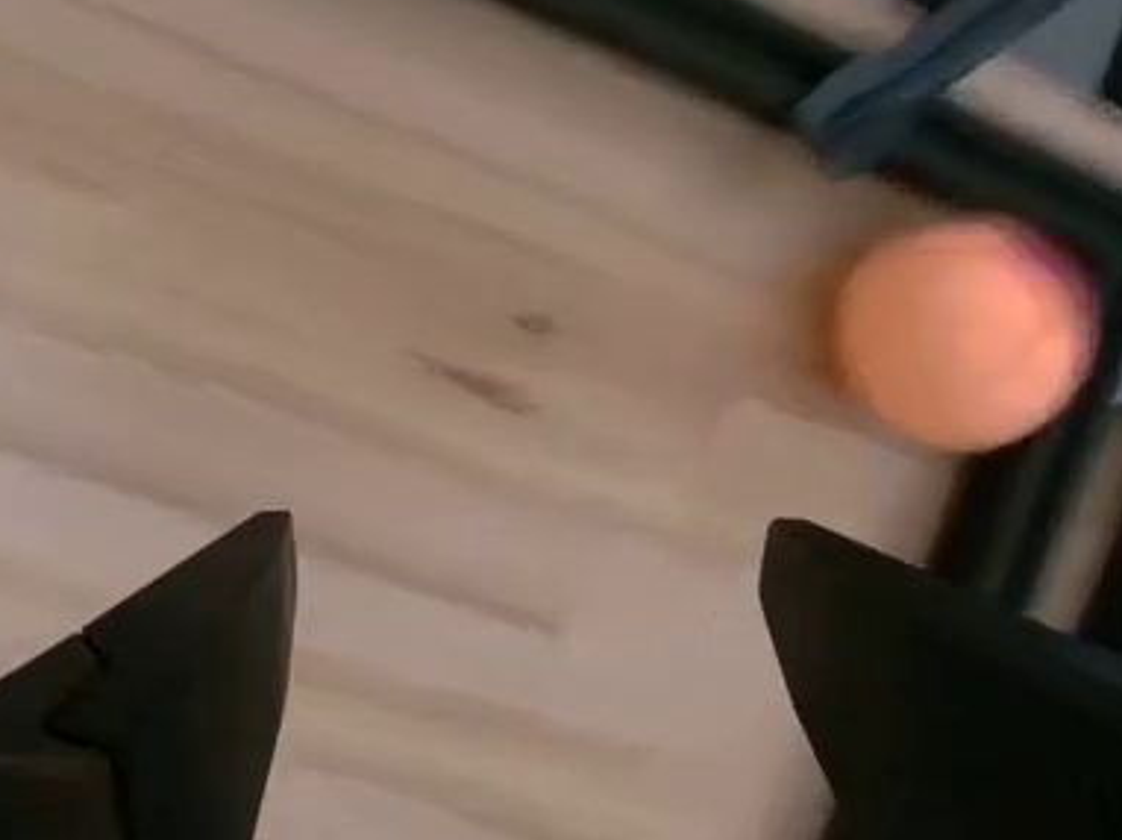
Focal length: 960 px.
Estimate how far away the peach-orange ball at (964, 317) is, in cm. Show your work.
True size ≈ 5.2 cm
Edge pixels: (964, 221), (964, 450)
Apparent size = 450 - 221 = 229 px
Depth = focal length * true size / apparent size = 960 * 5.2 / 229 = 21.8 cm
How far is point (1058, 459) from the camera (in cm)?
24.2
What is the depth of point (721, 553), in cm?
25.0
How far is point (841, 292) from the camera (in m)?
0.249
